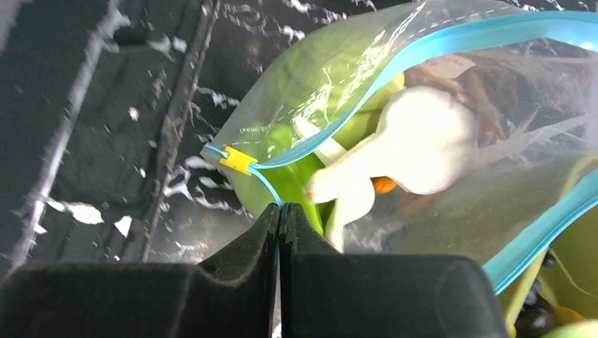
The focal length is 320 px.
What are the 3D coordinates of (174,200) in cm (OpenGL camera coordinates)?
(-10.9, -2.8, -27.8)

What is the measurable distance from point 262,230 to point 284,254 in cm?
2.0

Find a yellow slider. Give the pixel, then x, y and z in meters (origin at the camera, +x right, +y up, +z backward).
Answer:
(237, 160), at (-0.027, 0.004, -0.143)

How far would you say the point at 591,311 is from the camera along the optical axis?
447 mm

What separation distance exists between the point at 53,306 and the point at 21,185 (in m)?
0.27

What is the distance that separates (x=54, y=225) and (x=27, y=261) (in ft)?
0.10

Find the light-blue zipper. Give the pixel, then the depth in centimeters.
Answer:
(457,37), 14.7 centimeters

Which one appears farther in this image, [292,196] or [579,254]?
[579,254]

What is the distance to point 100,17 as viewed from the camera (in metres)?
0.26

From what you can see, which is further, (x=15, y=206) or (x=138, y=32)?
(x=138, y=32)

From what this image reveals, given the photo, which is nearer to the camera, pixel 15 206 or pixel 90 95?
pixel 15 206

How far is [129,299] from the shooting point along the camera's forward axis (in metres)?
0.03

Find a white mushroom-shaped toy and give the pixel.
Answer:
[422,146]

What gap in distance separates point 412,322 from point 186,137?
28.2 cm

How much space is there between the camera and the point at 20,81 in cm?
23.4

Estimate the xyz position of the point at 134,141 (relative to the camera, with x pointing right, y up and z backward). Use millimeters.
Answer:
(-139, 24, -268)

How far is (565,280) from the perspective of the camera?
1.487ft

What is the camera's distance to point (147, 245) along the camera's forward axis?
26.7cm

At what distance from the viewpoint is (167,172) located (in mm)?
277

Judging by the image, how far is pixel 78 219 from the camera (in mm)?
247
